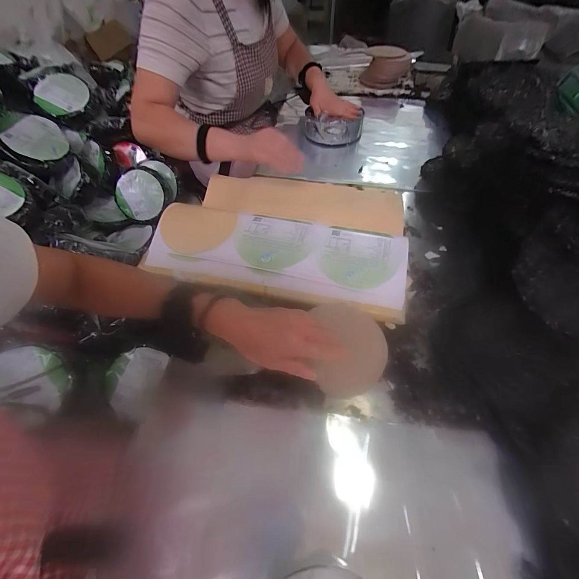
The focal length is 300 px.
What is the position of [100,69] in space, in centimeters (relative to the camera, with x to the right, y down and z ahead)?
(-85.9, -99.9, 136.7)

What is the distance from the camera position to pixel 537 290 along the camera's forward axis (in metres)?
0.440

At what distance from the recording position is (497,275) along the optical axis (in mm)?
518

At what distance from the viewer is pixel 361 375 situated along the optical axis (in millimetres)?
469

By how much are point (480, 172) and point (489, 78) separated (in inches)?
13.45

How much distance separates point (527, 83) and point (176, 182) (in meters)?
1.007

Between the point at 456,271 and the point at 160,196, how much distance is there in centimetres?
85.2

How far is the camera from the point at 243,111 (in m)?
0.857

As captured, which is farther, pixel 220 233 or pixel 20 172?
pixel 20 172

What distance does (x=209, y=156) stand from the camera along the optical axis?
2.200 ft

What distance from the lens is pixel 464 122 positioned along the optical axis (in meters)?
0.829

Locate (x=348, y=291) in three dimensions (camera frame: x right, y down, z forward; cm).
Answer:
(10.4, 0.4, 53.2)

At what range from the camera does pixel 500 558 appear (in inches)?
13.20

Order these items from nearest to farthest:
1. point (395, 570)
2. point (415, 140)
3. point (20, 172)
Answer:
point (395, 570)
point (20, 172)
point (415, 140)

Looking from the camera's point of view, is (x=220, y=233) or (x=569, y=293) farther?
(x=220, y=233)

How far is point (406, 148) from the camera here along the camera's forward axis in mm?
898

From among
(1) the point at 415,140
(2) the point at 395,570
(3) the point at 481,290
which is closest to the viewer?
(2) the point at 395,570

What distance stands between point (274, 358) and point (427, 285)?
0.369 metres

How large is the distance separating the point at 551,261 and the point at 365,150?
24.40 inches

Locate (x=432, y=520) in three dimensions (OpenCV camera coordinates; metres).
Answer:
(0.171, 0.277, 0.360)

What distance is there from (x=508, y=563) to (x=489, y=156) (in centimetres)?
64.7

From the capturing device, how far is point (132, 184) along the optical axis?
3.064 feet

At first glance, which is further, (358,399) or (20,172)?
(20,172)
